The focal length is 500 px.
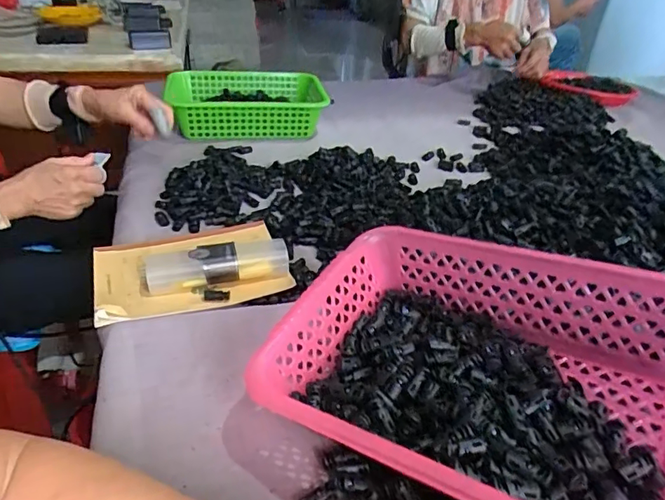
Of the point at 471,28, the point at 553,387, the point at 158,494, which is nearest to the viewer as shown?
the point at 158,494

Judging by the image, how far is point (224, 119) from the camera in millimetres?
919

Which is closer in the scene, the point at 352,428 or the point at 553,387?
the point at 352,428

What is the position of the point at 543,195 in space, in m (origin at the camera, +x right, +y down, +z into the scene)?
(0.262, -0.068, 0.623)

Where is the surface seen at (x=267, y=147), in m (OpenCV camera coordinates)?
(-0.125, -0.196, 0.963)

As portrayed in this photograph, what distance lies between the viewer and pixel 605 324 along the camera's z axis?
1.312ft

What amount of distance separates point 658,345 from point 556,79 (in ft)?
3.912

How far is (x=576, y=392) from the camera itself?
374 millimetres

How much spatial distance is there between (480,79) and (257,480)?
137.0 cm

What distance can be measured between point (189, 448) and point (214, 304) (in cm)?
18.3

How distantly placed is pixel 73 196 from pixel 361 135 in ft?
1.925

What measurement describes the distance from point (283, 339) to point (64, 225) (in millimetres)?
497

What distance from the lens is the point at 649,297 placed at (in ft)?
1.224

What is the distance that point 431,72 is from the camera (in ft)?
4.866

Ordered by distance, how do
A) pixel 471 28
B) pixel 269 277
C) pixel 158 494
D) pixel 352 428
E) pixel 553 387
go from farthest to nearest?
pixel 471 28 → pixel 269 277 → pixel 553 387 → pixel 352 428 → pixel 158 494

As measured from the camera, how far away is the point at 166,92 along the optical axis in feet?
3.469

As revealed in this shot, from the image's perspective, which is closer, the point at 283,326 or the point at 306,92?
the point at 283,326

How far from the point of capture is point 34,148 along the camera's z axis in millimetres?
932

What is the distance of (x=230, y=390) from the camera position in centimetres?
43.7

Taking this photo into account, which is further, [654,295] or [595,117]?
[595,117]

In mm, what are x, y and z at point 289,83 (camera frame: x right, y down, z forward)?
(-95, -365, 1103)

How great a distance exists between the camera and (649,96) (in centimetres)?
133.1

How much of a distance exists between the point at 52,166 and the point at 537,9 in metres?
1.335
